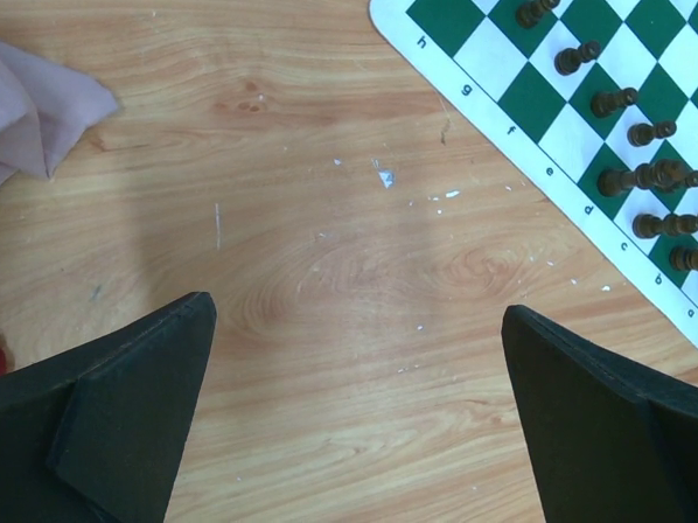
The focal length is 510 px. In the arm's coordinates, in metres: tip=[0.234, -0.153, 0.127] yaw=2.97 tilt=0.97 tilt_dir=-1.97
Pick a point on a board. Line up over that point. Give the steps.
Board: pixel (696, 56)
Going straight down, the gripper lands at: (286, 296)
Gap right in the picture: about 0.282 m
Gap up in the picture: about 0.170 m
Picture right, in the arm's axes = (cos(yaw), sin(yaw)) = (cos(2.97), sin(2.97)) = (-0.985, 0.171)
Picture up, in the arm's axes = (-sin(yaw), cos(yaw)) = (-0.171, -0.985)
Move = gap right * picture right + gap up * picture up = 0.282 * (-0.985, 0.171) + 0.170 * (-0.171, -0.985) = (-0.307, -0.119) m
Target = tip + move = (0.234, -0.153) + (-0.307, -0.119) = (-0.073, -0.272) m
Length of the move = sqrt((-0.307)^2 + (-0.119)^2) = 0.329 m
Lined up before the move (within 0.02 m)? 0.329 >= 0.02, so no
